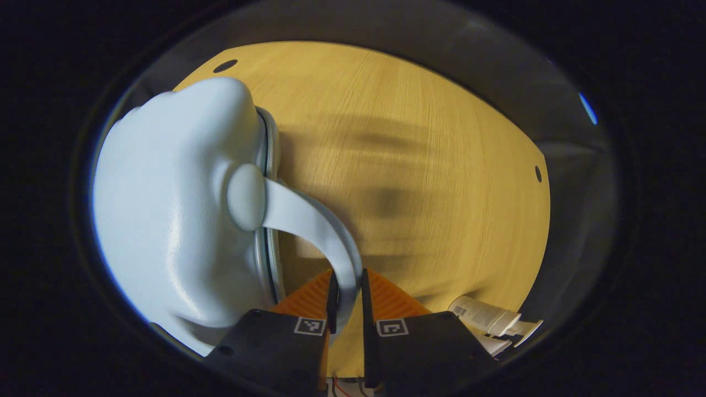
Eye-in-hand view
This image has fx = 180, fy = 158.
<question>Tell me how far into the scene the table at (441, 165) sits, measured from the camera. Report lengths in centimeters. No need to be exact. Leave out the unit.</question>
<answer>20</answer>
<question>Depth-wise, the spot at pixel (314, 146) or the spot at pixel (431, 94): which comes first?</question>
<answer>spot at pixel (314, 146)</answer>
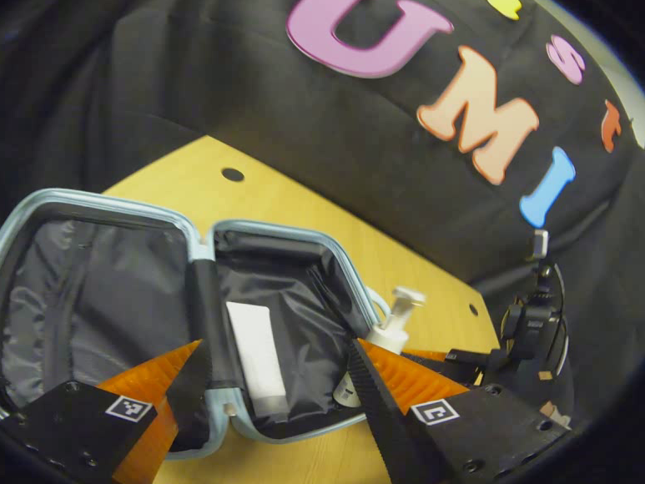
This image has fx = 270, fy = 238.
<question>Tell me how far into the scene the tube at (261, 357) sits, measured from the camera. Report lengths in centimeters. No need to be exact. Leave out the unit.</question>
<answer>28</answer>
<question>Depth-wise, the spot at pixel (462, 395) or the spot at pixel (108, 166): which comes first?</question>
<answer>spot at pixel (462, 395)</answer>
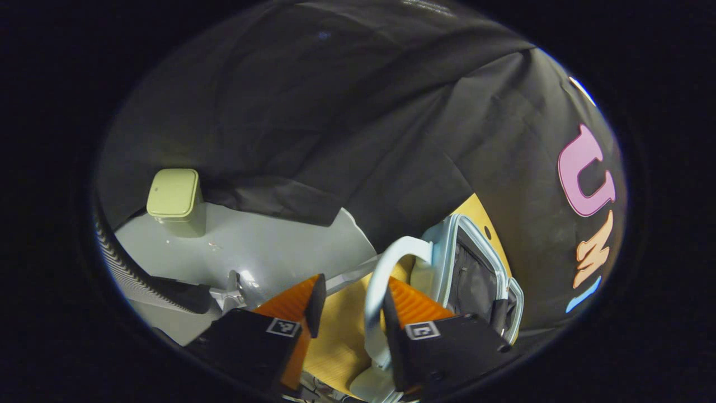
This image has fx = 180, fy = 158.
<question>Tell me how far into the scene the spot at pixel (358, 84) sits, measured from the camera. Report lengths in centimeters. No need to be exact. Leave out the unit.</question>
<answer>36</answer>
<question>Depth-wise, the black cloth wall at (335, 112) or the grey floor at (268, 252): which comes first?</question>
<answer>black cloth wall</answer>
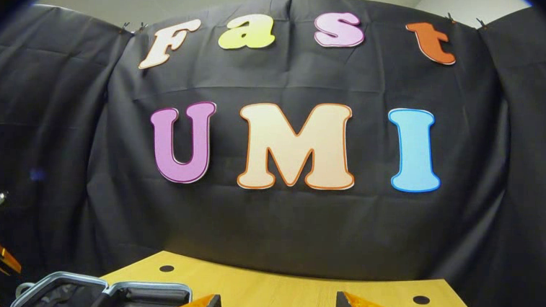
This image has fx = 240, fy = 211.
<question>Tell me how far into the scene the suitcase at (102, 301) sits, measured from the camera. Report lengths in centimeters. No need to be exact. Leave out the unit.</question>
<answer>29</answer>
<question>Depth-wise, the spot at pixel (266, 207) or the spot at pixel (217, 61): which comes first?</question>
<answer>spot at pixel (266, 207)</answer>
